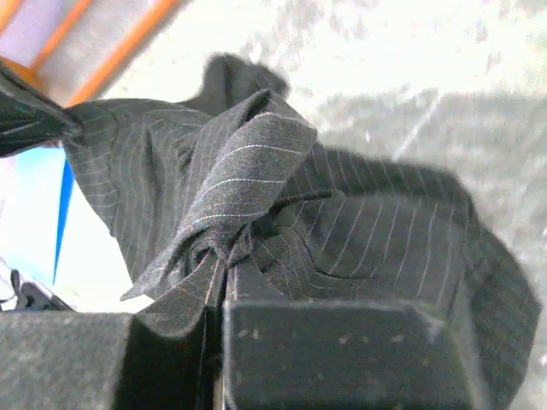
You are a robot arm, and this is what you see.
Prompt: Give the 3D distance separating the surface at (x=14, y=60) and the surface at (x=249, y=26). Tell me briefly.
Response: Straight line: 19.7 inches.

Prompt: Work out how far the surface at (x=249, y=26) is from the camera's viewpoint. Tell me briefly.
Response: Roughly 17.9 inches from the viewpoint.

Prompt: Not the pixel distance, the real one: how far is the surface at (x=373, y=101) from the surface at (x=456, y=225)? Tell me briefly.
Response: It comes to 5.6 inches.

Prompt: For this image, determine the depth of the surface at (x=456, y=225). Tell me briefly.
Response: Looks like 12.0 inches.

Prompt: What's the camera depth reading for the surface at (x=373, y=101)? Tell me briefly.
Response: Somewhere near 14.5 inches.

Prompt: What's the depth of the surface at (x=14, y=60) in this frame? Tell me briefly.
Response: Looks like 25.8 inches.

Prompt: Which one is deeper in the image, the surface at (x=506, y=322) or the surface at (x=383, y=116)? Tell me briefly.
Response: The surface at (x=383, y=116), I'd say.

